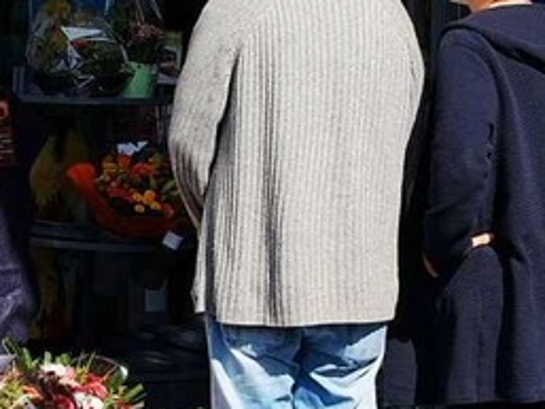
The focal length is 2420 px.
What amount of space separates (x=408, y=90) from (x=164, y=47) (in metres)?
2.93

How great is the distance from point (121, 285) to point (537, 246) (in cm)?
241

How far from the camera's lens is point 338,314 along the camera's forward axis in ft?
18.7

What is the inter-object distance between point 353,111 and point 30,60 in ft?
9.07

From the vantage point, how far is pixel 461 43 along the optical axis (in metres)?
5.94

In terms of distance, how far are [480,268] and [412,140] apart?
1.17ft

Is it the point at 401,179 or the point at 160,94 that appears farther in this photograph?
the point at 160,94

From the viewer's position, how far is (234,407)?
5.79 metres

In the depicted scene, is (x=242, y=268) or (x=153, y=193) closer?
(x=242, y=268)

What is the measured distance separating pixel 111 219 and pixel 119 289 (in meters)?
0.38

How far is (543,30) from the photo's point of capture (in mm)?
6041

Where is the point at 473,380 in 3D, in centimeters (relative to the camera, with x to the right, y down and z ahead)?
(49, 43, 598)

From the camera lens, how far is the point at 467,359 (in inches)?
235

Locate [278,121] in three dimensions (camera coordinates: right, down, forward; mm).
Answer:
(15, -193, 5670)

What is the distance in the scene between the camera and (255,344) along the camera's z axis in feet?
18.9

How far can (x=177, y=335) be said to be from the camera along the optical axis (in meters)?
8.57

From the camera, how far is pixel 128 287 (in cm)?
852

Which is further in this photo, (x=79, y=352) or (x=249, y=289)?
(x=79, y=352)

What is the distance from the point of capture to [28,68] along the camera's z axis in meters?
8.34

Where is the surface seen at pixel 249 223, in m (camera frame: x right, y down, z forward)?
(-0.05, 0.04, 5.71)

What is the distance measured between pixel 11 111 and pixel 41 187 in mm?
785
